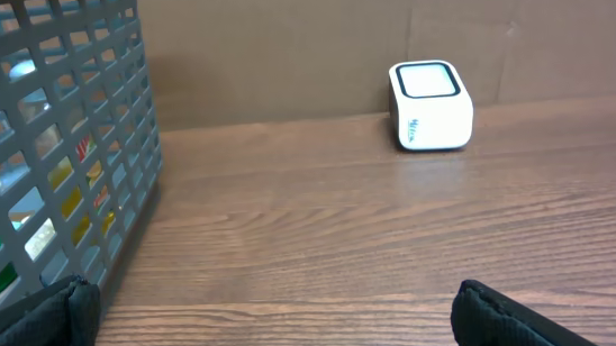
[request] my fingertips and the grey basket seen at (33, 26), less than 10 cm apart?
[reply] no
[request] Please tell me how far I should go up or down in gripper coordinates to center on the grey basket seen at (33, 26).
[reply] up: 5.4 cm
